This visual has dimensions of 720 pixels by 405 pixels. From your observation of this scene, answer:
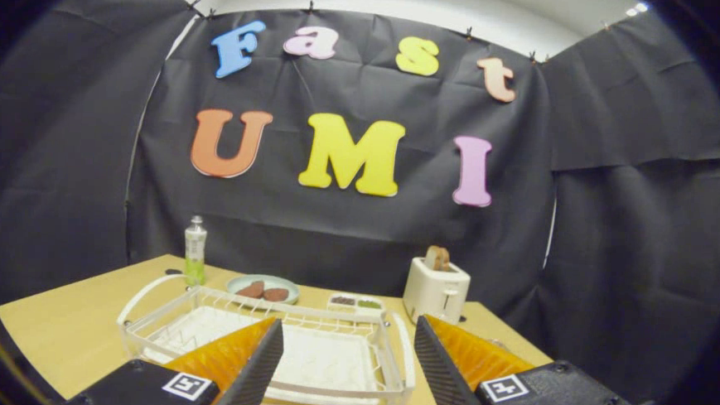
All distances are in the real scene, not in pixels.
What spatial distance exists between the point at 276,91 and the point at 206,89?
0.308 metres

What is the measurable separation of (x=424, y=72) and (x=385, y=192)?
0.635 metres

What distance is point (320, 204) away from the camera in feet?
2.967

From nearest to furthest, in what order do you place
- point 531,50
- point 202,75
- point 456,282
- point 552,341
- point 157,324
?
point 157,324, point 456,282, point 552,341, point 202,75, point 531,50

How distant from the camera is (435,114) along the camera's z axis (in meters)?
0.983

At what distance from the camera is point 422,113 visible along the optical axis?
97.7 centimetres

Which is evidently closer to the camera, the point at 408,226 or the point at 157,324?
the point at 157,324

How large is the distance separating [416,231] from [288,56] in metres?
0.952

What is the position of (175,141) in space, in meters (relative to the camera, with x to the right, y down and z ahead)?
(-0.698, -0.282, 0.813)

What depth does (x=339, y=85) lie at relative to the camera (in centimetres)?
94.3

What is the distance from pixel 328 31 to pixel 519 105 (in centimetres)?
93.5

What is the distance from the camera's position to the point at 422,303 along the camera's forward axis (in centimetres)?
59.6

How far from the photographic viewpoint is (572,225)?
0.795 metres

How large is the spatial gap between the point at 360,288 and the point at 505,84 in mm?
1223

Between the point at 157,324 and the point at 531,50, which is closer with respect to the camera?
the point at 157,324

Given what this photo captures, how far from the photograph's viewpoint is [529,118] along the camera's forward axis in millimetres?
988

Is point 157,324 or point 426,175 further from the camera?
point 426,175

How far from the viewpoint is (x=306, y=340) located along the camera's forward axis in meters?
0.435

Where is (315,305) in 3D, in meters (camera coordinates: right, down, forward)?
(-0.122, 0.320, 0.671)

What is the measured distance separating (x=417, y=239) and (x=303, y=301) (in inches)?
18.38

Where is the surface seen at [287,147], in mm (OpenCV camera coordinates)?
(-253, -228, 903)

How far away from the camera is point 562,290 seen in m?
0.750

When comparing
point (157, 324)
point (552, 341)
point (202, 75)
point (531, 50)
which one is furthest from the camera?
point (531, 50)
